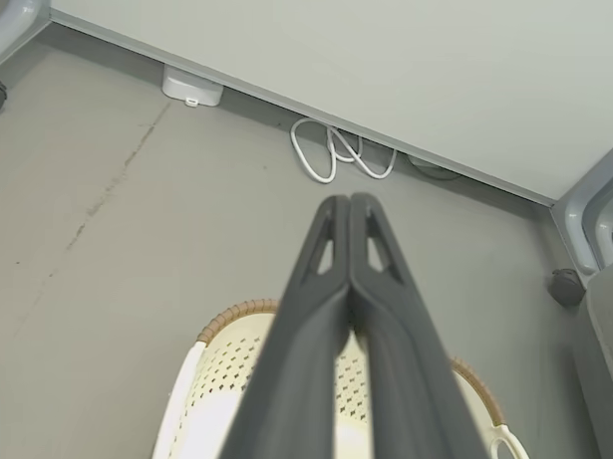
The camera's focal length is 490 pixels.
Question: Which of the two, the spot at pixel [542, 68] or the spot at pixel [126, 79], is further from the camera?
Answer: spot at pixel [126, 79]

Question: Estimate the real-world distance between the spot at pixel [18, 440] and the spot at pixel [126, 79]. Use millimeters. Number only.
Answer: 531

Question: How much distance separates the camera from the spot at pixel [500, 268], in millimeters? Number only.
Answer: 820

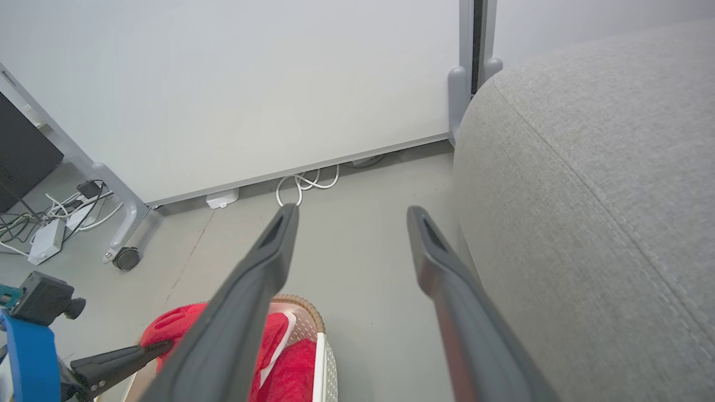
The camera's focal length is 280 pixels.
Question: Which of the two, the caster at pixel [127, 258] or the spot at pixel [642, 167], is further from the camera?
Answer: caster at pixel [127, 258]

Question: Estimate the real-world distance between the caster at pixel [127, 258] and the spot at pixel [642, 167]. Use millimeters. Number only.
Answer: 989

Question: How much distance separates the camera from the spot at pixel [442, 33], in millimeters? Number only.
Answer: 548

